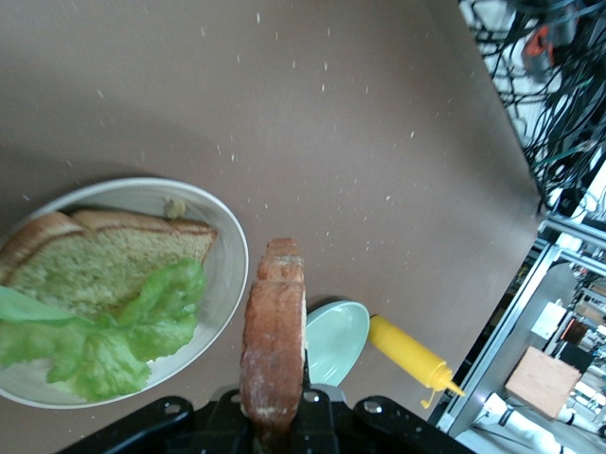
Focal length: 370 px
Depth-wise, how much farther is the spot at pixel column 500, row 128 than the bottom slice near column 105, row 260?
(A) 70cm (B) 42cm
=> (B) 42cm
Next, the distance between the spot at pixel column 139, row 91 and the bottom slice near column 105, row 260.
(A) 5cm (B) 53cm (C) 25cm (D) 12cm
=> (D) 12cm
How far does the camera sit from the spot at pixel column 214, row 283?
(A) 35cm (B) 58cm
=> (A) 35cm
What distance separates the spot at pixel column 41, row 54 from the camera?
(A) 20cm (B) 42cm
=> (A) 20cm
